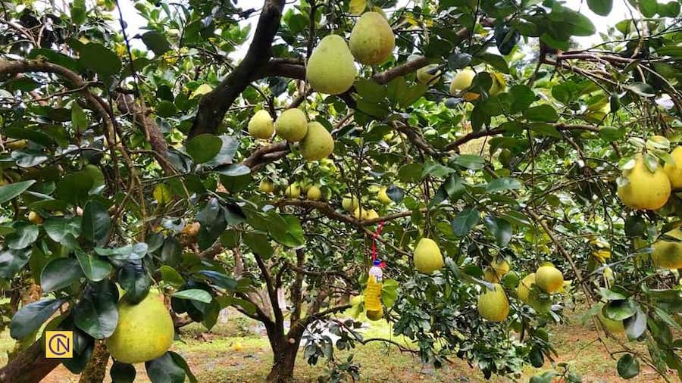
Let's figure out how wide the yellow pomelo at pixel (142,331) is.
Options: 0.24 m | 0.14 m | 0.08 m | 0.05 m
0.14 m

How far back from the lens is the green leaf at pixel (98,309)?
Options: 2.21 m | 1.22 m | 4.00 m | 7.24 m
1.22 m

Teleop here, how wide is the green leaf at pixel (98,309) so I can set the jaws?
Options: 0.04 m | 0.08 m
0.08 m

